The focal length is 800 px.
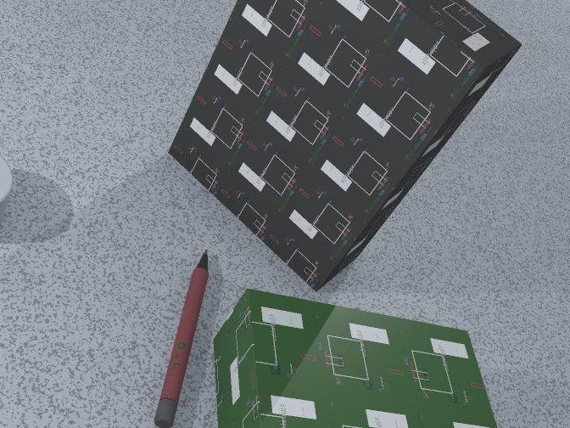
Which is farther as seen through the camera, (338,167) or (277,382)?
(338,167)

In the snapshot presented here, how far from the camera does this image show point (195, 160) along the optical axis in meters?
0.610

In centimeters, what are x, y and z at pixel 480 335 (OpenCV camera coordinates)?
(15.3, 9.5, 63.9)

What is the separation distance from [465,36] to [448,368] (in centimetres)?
20.5

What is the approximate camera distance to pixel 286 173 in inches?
22.20

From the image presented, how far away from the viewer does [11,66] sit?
61.3 cm

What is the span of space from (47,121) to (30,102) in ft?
0.073

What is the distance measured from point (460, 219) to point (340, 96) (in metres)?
0.262

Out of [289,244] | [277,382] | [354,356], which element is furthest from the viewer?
[289,244]

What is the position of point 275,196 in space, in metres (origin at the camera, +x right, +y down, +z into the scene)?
(-0.007, -0.013, 0.578)

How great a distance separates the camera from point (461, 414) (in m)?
0.491

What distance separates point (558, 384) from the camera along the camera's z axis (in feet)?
2.097

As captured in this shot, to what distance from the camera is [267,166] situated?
571 millimetres

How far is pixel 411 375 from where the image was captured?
19.47 inches

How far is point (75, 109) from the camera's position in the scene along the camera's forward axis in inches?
24.12

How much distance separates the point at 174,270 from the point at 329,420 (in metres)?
0.162

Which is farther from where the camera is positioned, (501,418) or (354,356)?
(501,418)
